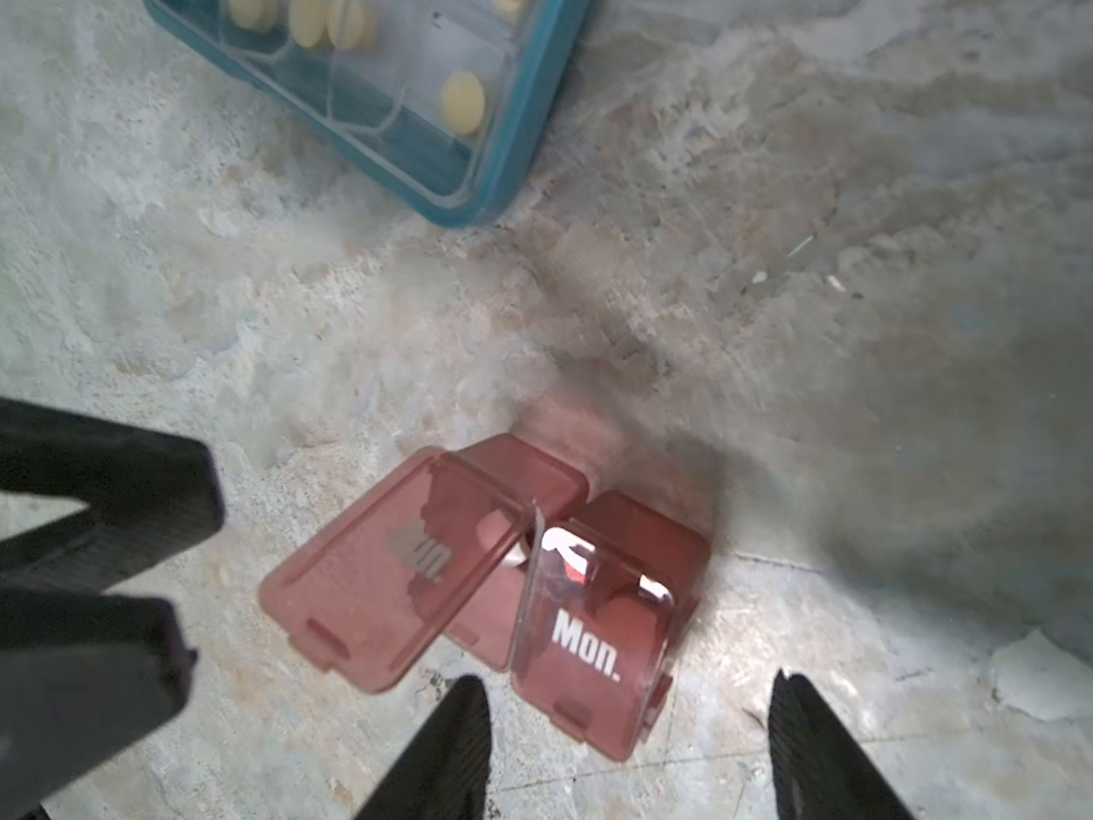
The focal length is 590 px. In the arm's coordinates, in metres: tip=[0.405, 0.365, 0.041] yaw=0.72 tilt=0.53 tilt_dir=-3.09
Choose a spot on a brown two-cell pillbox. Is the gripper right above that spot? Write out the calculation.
Brown two-cell pillbox: pixel (563, 579)
Where the gripper would land: (634, 679)
Error right in the image ≈ -0.014 m
Error up in the image ≈ 0.015 m
Image right, in the arm's axes = (cos(yaw), sin(yaw)) = (cos(0.72), sin(0.72)) = (0.752, 0.659)
Image up, in the arm's axes = (-sin(yaw), cos(yaw)) = (-0.659, 0.752)
Move = error right × image right + error up × image up = -0.014 × (0.752, 0.659) + 0.015 × (-0.659, 0.752) = (-0.020, 0.002) m
New position = tip + move = (0.405, 0.365) + (-0.020, 0.002) = (0.385, 0.367) m
Distance to move = √((-0.020)² + 0.002²) = 0.02010 m
Lined up (within 0.02 m)? 0.02010 ≥ 0.02, so no
